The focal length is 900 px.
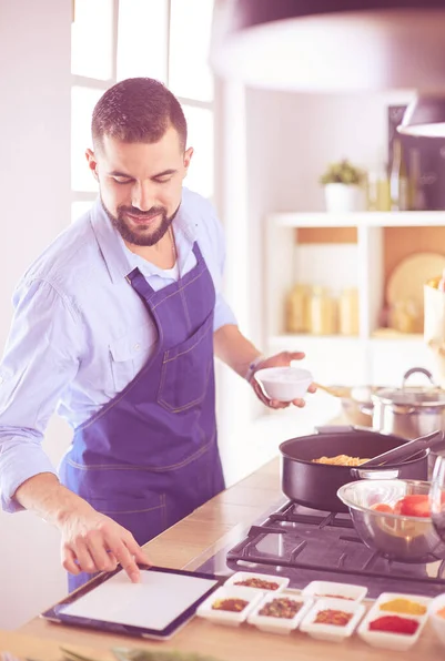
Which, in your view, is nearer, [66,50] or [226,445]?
[66,50]

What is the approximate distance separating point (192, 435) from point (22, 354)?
51cm

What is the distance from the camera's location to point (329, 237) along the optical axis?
16.0 feet

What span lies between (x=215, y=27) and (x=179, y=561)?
968mm

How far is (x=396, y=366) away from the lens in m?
4.59

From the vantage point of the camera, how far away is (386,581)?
1.50 metres

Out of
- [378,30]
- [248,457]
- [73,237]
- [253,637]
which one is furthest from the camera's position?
[248,457]

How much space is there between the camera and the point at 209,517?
76.0 inches

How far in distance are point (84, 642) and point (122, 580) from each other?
22 centimetres

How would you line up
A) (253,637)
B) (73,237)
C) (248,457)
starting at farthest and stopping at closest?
(248,457) > (73,237) > (253,637)

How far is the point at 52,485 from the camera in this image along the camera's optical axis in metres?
1.67

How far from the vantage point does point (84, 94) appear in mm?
3295

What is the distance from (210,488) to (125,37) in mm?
2051

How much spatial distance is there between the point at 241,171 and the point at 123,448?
2588mm

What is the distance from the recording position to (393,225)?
4485 mm

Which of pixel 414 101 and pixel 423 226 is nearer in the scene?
pixel 414 101

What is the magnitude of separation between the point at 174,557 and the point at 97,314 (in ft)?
1.98

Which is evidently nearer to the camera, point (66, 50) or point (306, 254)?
point (66, 50)

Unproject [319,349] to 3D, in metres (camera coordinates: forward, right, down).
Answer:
(4.75, 0.51, 0.10)

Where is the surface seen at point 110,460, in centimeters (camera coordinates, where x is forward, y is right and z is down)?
(210, -26, 30)

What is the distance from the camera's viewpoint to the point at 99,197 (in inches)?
83.4

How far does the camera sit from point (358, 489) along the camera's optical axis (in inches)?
66.3

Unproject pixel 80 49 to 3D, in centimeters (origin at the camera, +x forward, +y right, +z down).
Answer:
(329, -52, -103)
